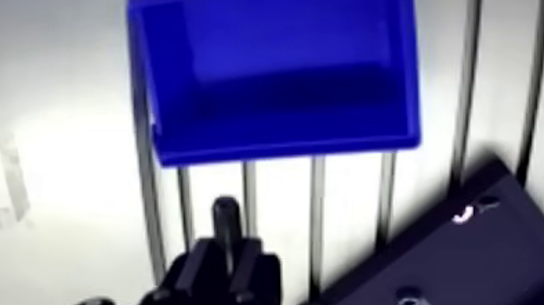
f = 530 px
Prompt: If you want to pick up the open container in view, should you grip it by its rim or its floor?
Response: Rim

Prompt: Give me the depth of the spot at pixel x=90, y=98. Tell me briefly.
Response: Relative to the camera, the spot at pixel x=90, y=98 sits at a depth of 36.8 cm.

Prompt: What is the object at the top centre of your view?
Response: A blue plastic bin

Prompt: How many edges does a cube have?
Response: Twelve edges

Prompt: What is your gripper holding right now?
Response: Nothing that can be seen

